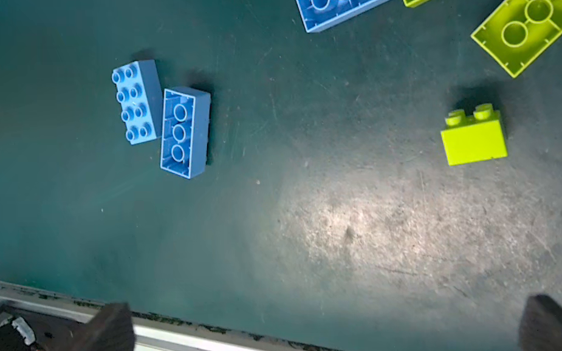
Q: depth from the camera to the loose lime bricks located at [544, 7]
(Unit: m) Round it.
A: About 0.19 m
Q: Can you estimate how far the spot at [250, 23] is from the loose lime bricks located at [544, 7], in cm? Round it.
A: About 20 cm
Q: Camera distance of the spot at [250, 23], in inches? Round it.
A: About 12 in
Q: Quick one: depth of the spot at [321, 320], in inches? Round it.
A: About 14 in
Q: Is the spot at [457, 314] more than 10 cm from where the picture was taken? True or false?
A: True
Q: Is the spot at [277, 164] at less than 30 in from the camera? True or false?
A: True
